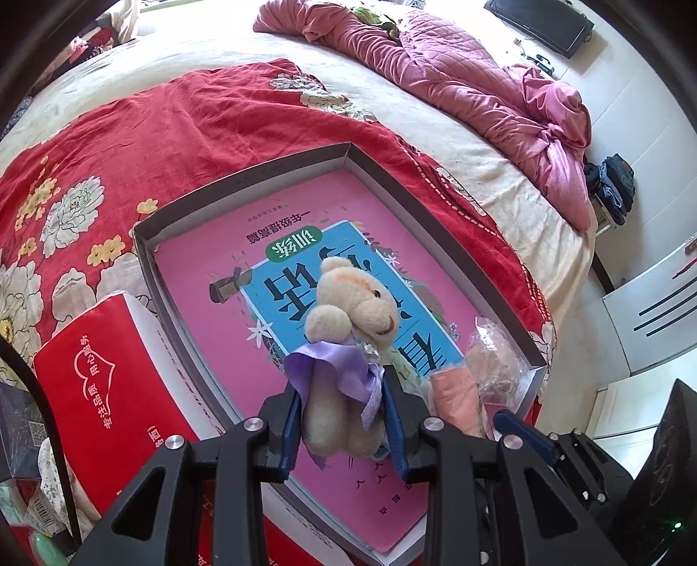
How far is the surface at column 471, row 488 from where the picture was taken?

about 4.9 cm

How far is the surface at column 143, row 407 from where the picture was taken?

about 7.4 cm

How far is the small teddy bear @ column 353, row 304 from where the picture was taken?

about 12.6 cm

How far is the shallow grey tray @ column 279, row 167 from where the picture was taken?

about 21.5 cm

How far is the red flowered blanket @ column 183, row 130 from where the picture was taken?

about 23.5 cm

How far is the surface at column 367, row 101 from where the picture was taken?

about 38.2 cm

